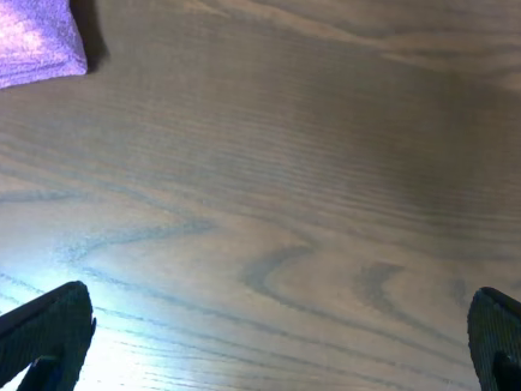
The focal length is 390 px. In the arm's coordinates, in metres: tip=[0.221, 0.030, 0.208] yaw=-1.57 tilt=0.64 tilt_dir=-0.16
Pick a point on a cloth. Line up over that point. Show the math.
Cloth: pixel (0, 42)
Going straight down, the gripper lands at: (244, 271)
Gap right in the image ≈ -0.189 m
Gap up in the image ≈ 0.168 m
Image right, in the arm's axes = (cos(yaw), sin(yaw)) = (cos(-1.57), sin(-1.57)) = (0.001, -1.000)
Image up, in the arm's axes = (-sin(yaw), cos(yaw)) = (1.000, 0.001)
Move = gap right × image right + gap up × image up = -0.189 × (0.001, -1.000) + 0.168 × (1.000, 0.001) = (0.168, 0.189) m
New position = tip + move = (0.221, 0.030) + (0.168, 0.189) = (0.389, 0.219) m
Distance to move = √(0.168² + 0.189²) = 0.253 m
Lined up before moving (within 0.02 m)? 0.253 ≥ 0.02, so no
